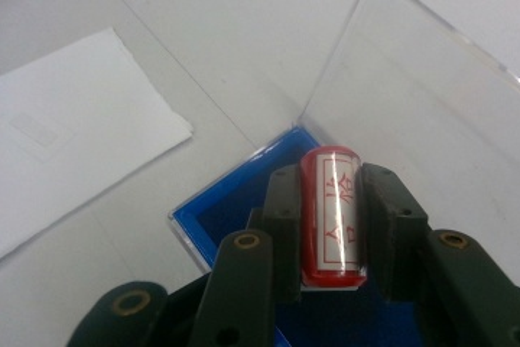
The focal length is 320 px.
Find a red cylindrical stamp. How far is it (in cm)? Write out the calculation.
Position in the image: (331, 234)
Opposite edges: (330, 146), (334, 286)
Apparent size = √((334 - 330)² + (286 - 146)²) = 140 px
True size ≈ 4.1 cm
Distance = focal length · true size / apparent size = 320 · 4.1 / 140 = 9.4 cm
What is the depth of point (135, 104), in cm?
19.4
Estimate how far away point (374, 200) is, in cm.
8.5
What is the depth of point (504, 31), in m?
0.242
